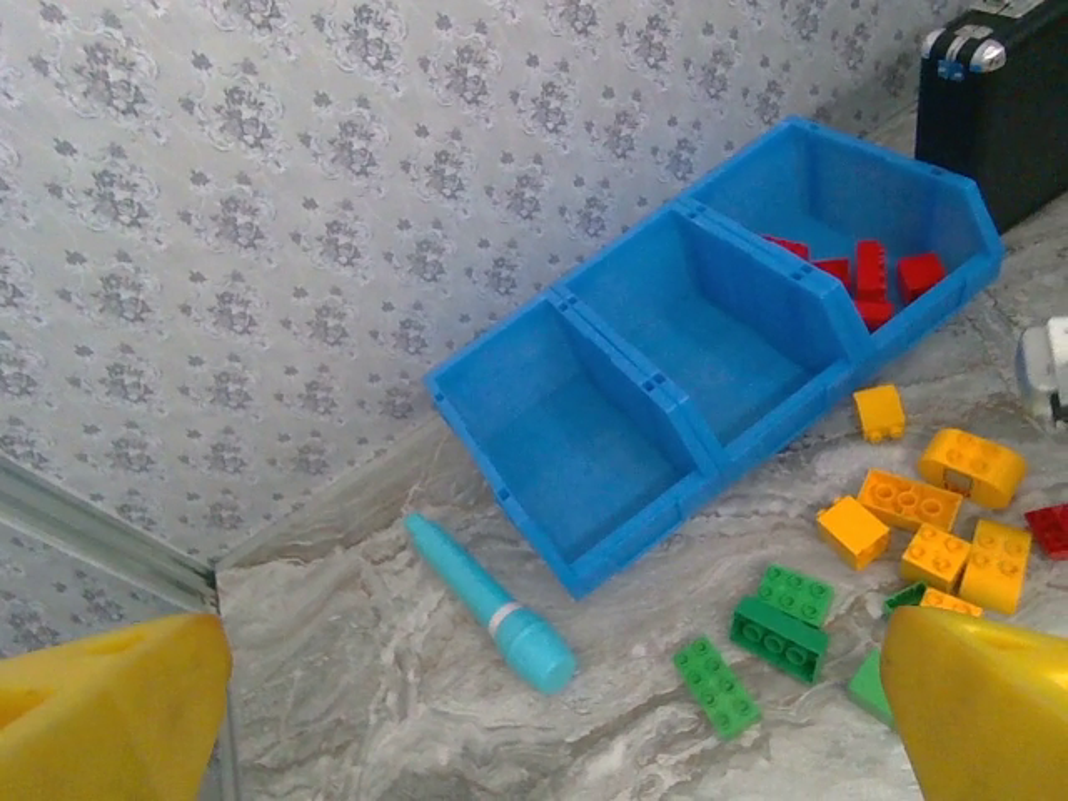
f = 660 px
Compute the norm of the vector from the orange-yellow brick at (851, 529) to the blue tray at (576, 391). Around 303mm, point to point.
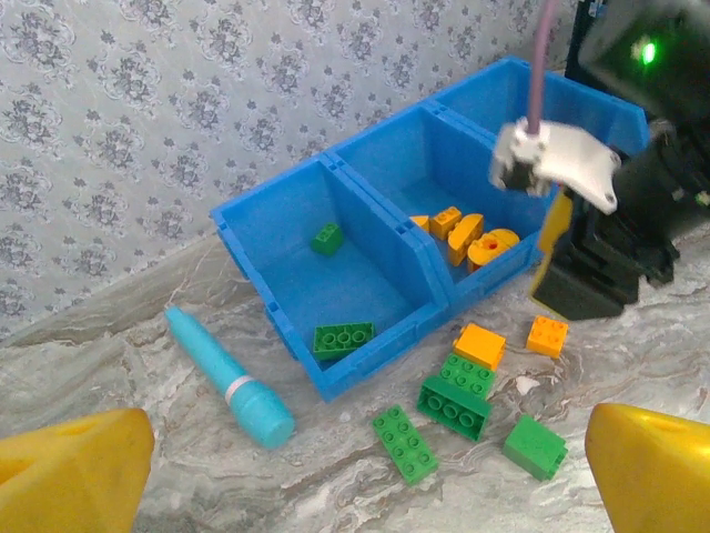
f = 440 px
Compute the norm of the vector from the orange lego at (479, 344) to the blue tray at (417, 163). Around 290mm, point to point.
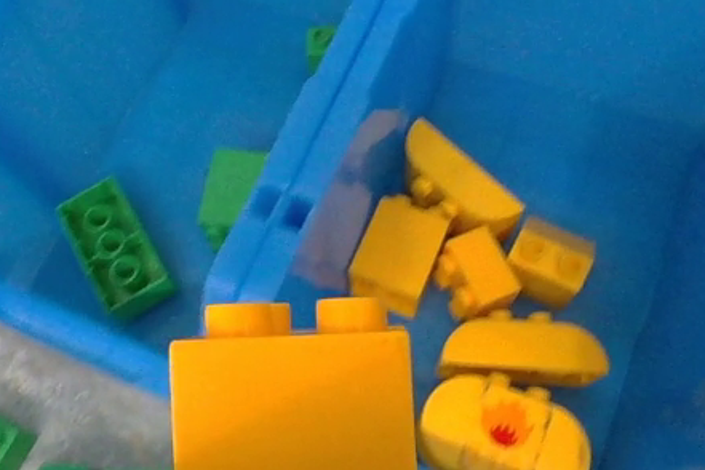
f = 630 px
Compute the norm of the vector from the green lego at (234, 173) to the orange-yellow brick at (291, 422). Around 222mm, point to point.
